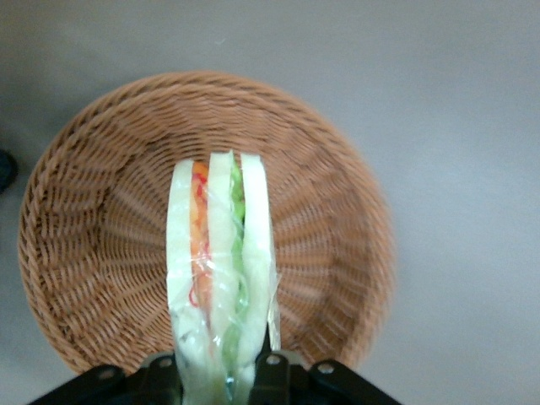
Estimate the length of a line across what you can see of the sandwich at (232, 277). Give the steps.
Physical span: about 4.3 cm
Edge pixels: (166, 281), (276, 275)
Apparent span = sqrt((276 - 166)^2 + (281 - 275)^2) = 110 px
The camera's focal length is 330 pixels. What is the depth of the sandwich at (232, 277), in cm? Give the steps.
Depth = focal length * physical span / apparent span = 330 * 4.3 / 110 = 12.9 cm
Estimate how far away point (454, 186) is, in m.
0.279
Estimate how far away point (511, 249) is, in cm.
28.7
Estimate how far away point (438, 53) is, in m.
0.263
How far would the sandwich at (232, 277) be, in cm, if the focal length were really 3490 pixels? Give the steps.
Depth = focal length * physical span / apparent span = 3490 * 4.3 / 110 = 136.4 cm
